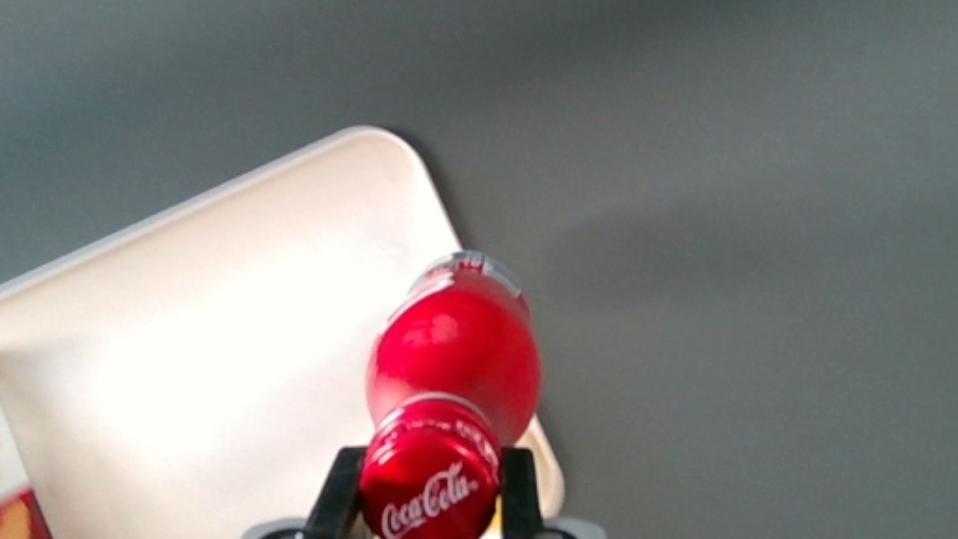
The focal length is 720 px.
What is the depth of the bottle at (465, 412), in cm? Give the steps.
Actual size ≈ 4.2 cm
Endpoints: (368, 374), (520, 434)
Size in the image = sqrt((520 - 368)^2 + (434 - 374)^2) = 163 px
Distance = focal length * actual size / size in the image = 720 * 4.2 / 163 = 18.6 cm
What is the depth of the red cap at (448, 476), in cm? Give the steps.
Actual size ≈ 2.5 cm
Endpoints: (362, 476), (498, 476)
Size in the image = 498 - 362 = 136 px
Distance = focal length * actual size / size in the image = 720 * 2.5 / 136 = 13.2 cm
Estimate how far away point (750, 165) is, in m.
0.42
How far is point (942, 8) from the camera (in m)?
0.40
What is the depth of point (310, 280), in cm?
42.7
